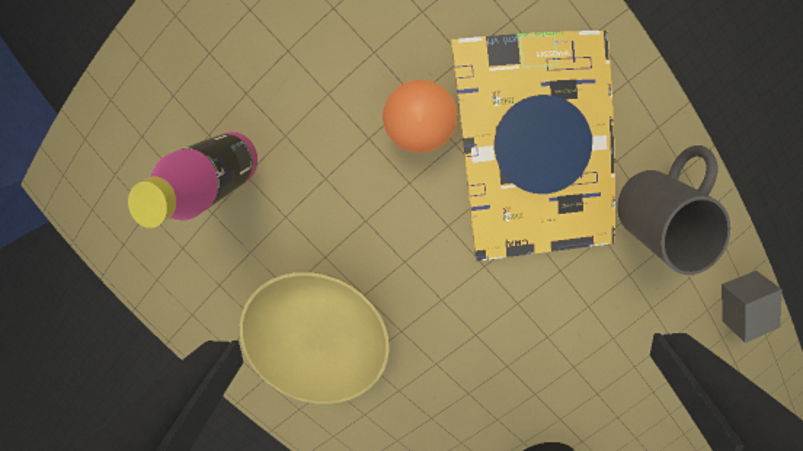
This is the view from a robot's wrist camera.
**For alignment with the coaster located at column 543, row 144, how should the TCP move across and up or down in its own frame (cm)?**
Right: 8.5 cm, up: 0.1 cm

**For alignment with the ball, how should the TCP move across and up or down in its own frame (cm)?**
Left: 1.7 cm, up: 2.7 cm

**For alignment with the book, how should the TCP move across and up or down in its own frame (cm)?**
Right: 3.4 cm, up: 3.3 cm

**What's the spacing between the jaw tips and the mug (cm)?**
38.6 cm

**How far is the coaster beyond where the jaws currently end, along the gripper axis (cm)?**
32.2 cm

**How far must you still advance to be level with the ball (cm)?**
27.3 cm

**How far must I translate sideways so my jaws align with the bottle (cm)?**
Left: 16.7 cm

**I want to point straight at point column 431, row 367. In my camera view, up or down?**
Down

